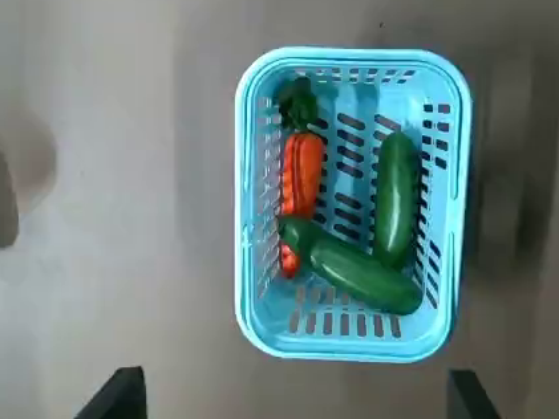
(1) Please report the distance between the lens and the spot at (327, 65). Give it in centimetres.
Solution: 42.8 cm
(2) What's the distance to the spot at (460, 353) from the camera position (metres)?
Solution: 0.610 m
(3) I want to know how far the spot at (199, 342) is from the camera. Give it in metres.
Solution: 0.650 m
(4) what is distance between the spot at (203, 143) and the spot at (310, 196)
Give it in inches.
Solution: 5.5 in
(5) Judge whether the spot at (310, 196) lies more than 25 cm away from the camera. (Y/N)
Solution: Y
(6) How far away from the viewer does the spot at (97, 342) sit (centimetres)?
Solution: 66.7 cm
